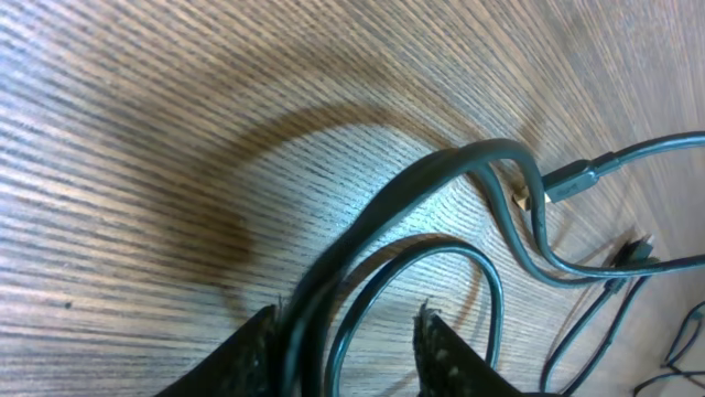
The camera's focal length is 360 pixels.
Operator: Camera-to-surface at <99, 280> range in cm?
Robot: Around 8 centimeters
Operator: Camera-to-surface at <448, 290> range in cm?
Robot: Around 16 centimeters
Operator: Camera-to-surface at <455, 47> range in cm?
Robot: Around 11 centimeters
